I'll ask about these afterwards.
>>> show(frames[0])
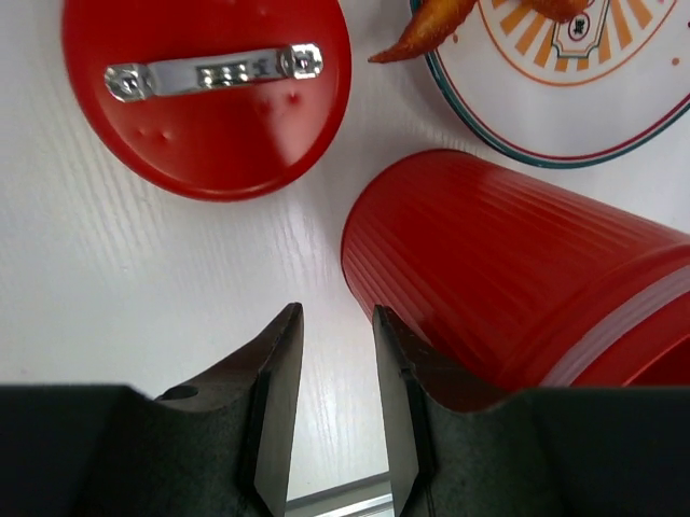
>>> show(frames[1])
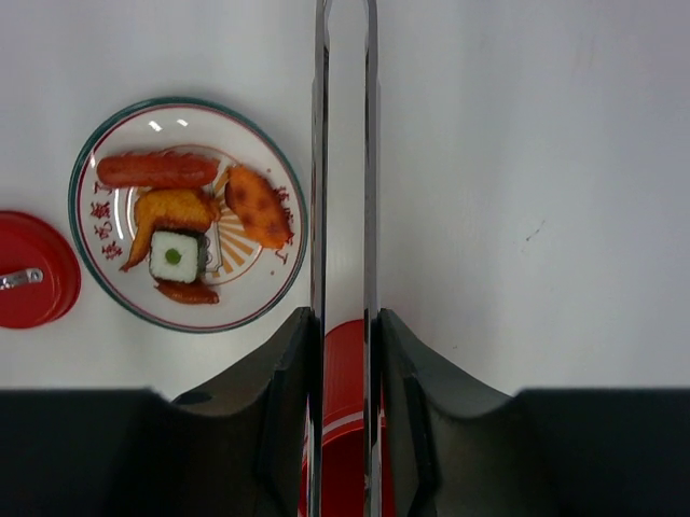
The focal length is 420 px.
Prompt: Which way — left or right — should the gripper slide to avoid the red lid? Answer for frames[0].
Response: Right.

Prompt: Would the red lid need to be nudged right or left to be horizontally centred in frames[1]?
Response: Right.

